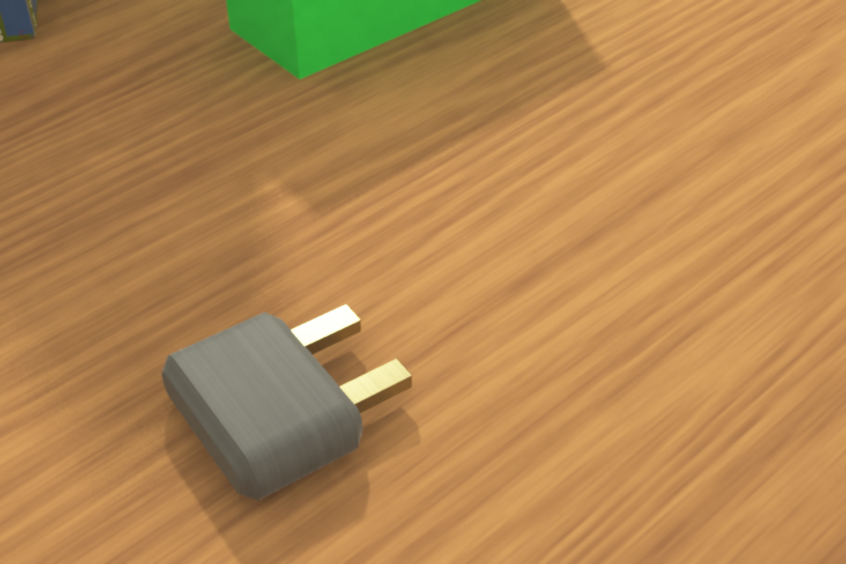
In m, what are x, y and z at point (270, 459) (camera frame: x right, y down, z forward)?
(-0.032, 0.037, 0.252)

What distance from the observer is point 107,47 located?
0.396 m

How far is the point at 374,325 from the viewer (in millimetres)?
299

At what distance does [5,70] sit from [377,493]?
0.687ft

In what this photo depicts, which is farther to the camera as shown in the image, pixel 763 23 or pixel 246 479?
pixel 763 23

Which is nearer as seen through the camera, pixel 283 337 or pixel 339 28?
pixel 283 337

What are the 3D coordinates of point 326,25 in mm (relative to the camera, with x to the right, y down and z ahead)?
(-30, -80, 376)

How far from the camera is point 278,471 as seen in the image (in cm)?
25.3

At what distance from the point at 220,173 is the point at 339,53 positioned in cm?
6.6

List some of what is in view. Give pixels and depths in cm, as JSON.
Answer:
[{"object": "charger", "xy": [275, 398], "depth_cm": 26.2}]

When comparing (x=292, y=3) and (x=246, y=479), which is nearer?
(x=246, y=479)

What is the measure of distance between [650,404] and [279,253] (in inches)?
4.15

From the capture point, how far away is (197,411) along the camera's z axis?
262mm

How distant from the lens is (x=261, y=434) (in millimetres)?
255

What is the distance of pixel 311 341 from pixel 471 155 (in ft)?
0.308

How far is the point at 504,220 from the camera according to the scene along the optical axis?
1.078 feet

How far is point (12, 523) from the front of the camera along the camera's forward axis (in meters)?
0.256

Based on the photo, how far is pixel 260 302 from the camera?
1.002 feet
